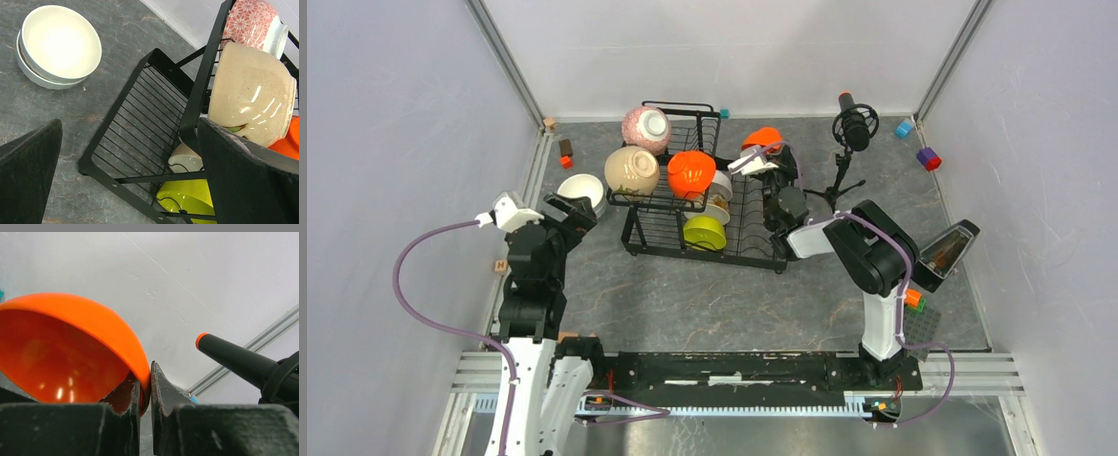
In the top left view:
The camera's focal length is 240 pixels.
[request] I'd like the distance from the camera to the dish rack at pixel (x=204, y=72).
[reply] approx. 9.5 inches
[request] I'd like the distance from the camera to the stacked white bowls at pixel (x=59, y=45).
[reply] approx. 13.5 inches
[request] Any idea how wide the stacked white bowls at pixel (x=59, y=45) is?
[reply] approx. 4.5 inches
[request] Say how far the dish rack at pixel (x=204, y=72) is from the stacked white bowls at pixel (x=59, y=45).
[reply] approx. 8.4 inches
